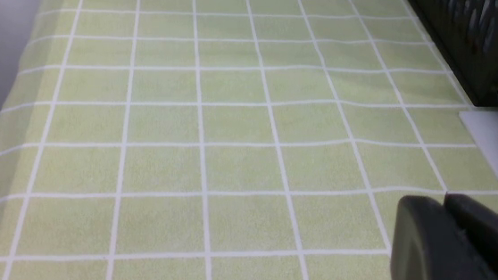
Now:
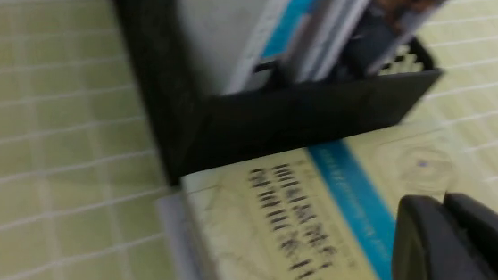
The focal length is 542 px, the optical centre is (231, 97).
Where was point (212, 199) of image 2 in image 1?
out of view
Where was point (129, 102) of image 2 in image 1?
[411, 29]
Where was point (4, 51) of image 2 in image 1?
out of view
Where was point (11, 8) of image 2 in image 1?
out of view
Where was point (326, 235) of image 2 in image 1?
out of view
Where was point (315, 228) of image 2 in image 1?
out of view
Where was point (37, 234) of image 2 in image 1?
[327, 117]
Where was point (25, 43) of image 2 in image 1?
out of view
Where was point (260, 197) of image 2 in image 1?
out of view
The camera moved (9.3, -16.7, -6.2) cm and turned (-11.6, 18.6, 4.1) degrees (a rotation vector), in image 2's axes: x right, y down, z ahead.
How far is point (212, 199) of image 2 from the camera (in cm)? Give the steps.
In image 1: out of view, so can't triangulate
Estimated depth ≈ 41.3 cm
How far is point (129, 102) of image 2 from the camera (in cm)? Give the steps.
In image 1: (411, 29)
Lens distortion: small
Corrected for the turn = (411, 29) rotated by (11.6, -18.6, -4.1) degrees = (223, -88)
Disparity in y = -88 - 102 = -190 px
Pixels from centre = -88 - 97 = -185 px
Depth = (focal length · move down - pixels from centre · move ahead) / disparity = (542 · (-16.7) - (-185) · (-6.2)) / (-190) = (-9051.4 - 1147) / (-190) = -10198.4 / (-190) = 53.7 cm
